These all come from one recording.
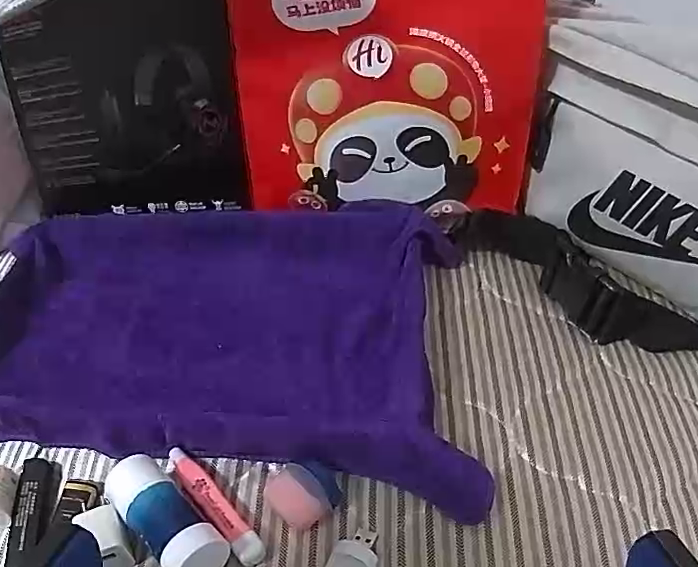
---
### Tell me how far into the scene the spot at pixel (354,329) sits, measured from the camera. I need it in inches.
16.8 inches

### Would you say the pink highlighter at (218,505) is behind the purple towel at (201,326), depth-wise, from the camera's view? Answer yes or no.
No

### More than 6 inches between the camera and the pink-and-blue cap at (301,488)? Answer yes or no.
Yes

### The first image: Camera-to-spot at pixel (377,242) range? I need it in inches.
18.7 inches

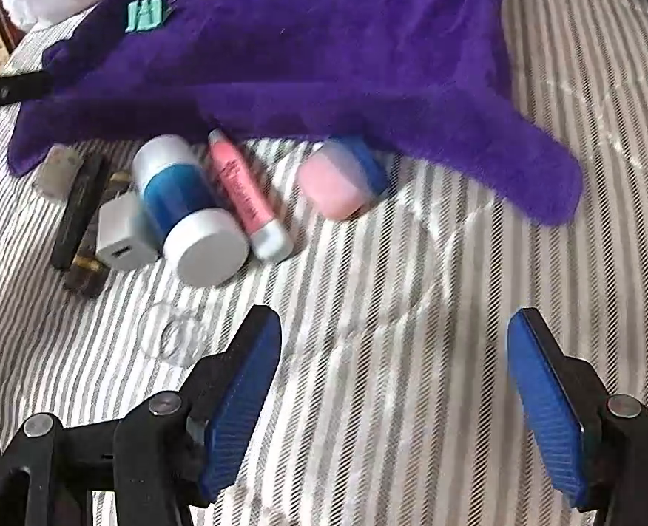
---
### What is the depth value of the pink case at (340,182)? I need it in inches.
7.6 inches

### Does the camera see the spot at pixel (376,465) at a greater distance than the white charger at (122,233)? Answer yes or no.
No

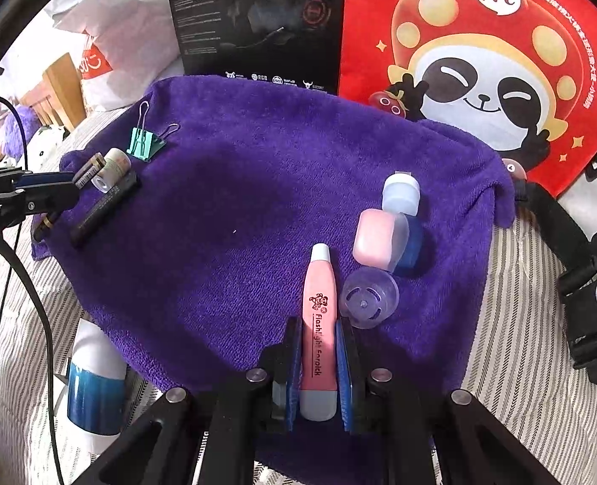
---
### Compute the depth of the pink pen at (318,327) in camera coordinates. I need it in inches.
4.4 inches

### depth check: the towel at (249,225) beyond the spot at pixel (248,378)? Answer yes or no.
Yes

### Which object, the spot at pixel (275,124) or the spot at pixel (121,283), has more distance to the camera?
The spot at pixel (275,124)

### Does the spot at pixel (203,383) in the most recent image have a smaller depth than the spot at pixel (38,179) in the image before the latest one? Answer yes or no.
Yes

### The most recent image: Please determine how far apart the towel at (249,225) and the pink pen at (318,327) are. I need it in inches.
3.0 inches

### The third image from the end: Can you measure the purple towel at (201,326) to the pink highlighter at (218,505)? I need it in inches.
6.2 inches

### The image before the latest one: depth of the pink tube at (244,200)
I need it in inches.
8.3 inches

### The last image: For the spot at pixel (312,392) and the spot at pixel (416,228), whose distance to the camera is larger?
The spot at pixel (416,228)

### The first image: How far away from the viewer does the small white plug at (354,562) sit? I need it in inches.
11.1 inches

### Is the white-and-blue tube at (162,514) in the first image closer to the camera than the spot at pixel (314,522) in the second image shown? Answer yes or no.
No

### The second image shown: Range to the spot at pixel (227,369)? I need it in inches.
3.6 inches

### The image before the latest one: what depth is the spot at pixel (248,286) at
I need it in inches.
8.0 inches

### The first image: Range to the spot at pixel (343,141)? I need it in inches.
18.7 inches

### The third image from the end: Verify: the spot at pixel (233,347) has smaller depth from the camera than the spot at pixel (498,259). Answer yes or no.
Yes

